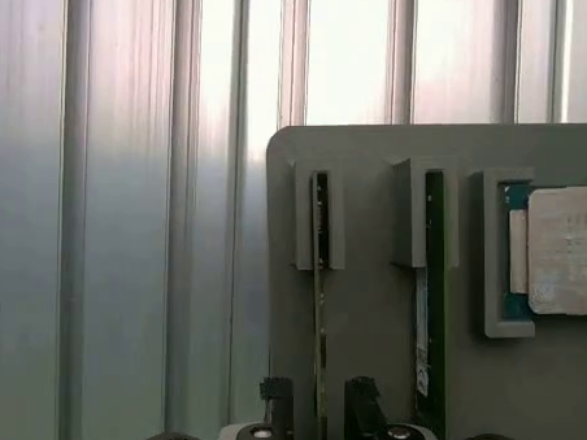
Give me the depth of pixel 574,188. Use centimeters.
approximately 17.3 cm

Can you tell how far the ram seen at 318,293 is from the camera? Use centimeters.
approximately 16.2 cm

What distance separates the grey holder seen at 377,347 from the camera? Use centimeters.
approximately 18.2 cm

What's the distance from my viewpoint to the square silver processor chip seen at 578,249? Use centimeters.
approximately 17.3 cm

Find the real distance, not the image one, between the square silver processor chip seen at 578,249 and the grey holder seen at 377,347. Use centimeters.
approximately 7.6 cm

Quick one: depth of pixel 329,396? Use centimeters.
approximately 18.1 cm

